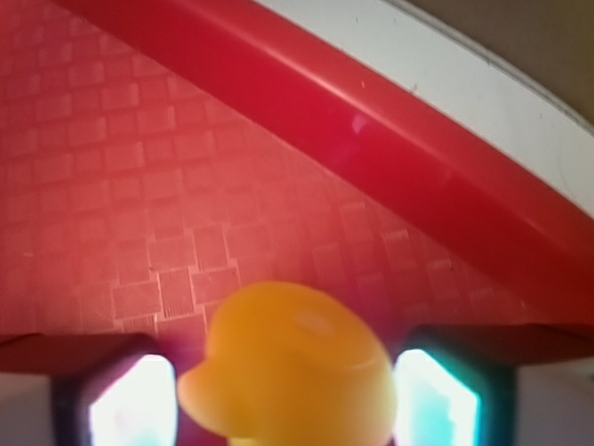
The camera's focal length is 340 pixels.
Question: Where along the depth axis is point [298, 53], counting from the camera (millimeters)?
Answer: Approximately 84 mm.

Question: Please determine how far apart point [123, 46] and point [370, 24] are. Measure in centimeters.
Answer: I get 7.9 cm.

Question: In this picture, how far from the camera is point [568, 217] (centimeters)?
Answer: Roughly 8.3 cm from the viewpoint.

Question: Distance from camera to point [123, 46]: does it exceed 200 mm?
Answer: no

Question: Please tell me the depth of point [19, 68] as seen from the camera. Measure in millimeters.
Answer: 95 mm.

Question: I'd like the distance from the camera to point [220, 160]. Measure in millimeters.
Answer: It's 97 mm away.

